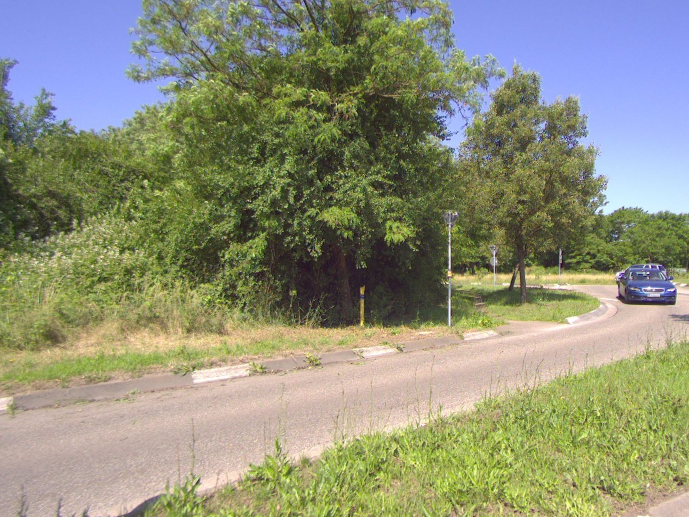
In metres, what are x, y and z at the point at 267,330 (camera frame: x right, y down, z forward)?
(-1.58, 1.42, 9.66)

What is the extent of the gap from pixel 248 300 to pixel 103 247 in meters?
4.73

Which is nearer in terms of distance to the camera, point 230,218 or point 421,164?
point 230,218

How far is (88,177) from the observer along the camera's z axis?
692 inches

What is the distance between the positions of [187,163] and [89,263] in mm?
4029

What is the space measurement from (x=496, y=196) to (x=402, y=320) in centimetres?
876

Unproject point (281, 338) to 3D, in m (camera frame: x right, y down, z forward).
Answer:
(-1.21, 1.50, 9.08)

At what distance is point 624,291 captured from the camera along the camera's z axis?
62.4 ft

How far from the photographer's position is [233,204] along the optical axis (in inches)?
422

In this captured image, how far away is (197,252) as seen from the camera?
12394 mm

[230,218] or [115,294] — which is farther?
[115,294]

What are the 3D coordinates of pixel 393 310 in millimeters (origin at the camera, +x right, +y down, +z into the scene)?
(1670, 1656, 15417)

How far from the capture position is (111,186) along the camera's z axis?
18.4 m

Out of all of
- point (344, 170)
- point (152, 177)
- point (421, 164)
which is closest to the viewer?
point (344, 170)

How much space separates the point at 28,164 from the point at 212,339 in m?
10.5

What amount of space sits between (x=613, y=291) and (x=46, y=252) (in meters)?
23.9

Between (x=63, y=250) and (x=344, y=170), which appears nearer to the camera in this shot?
(x=344, y=170)

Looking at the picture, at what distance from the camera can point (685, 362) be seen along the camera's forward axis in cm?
545

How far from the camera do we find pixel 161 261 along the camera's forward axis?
1324 cm

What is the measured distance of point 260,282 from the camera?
1132cm

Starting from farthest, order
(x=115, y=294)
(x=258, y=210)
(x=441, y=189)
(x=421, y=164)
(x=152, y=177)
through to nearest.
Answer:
(x=152, y=177) → (x=421, y=164) → (x=441, y=189) → (x=115, y=294) → (x=258, y=210)

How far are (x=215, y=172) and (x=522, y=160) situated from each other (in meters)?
12.1

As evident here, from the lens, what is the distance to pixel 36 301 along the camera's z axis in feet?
32.0
